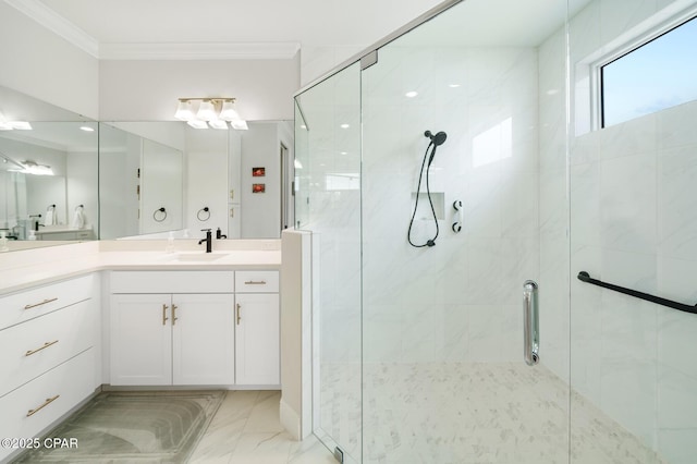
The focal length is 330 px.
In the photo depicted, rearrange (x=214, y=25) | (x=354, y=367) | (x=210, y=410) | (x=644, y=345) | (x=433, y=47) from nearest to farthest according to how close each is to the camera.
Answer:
(x=644, y=345) < (x=433, y=47) < (x=354, y=367) < (x=210, y=410) < (x=214, y=25)

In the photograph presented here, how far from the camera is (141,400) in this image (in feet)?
6.84

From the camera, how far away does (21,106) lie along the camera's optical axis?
2053 millimetres

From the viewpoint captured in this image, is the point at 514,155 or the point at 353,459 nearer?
the point at 514,155

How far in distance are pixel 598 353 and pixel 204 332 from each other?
207 centimetres

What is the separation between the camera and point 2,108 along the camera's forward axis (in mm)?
1951

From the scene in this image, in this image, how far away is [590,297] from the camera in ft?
3.61

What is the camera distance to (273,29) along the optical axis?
8.00 feet

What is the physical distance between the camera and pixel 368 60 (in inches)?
61.9

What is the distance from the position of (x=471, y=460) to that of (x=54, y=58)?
3451 mm

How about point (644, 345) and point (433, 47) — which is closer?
point (644, 345)

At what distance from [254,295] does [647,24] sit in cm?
220

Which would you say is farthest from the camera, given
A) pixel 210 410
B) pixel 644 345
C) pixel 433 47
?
pixel 210 410

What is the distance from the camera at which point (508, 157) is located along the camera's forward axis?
1168 millimetres

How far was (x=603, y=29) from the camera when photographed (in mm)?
1094

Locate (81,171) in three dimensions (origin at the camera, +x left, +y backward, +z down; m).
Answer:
(1.97, -2.43, -0.44)

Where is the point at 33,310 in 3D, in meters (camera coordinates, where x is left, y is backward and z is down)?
(1.60, -1.67, 0.40)

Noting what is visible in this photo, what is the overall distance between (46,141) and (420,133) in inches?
95.5

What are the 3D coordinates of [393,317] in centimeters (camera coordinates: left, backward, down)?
(-21, -150, 39)

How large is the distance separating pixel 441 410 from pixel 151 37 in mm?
3145

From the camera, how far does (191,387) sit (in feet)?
7.11

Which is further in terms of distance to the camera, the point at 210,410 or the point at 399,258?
the point at 210,410

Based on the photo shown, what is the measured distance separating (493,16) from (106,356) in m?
2.82
